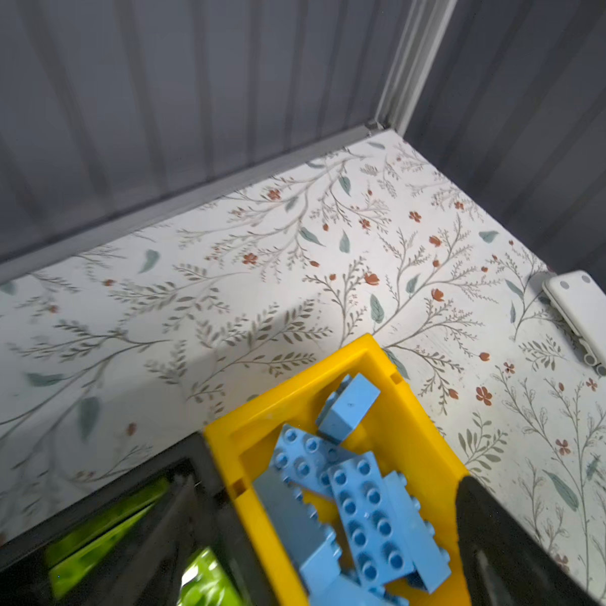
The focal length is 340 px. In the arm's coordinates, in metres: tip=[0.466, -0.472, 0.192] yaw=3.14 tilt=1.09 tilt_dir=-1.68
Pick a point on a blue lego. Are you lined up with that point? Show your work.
Blue lego: at (351, 398)
Going straight down, the gripper lands at: (284, 523)
Gap right in the picture ≈ 0.039 m
Gap up in the picture ≈ 0.064 m
Picture right, in the arm's axes = (cos(yaw), sin(yaw)) = (cos(3.14), sin(3.14)) = (-1.000, 0.002)
Picture up, in the arm's axes = (-sin(yaw), cos(yaw)) = (-0.002, -1.000)
Move = gap right × picture right + gap up × picture up = 0.039 × (-1.000, 0.002) + 0.064 × (-0.002, -1.000) = (-0.039, -0.064) m
Target = tip + move = (0.466, -0.472) + (-0.039, -0.064) = (0.427, -0.536) m
Distance to move = √((-0.039)² + (-0.064)²) = 0.075 m
Lined up (within 0.02 m)? 0.075 ≥ 0.02, so no
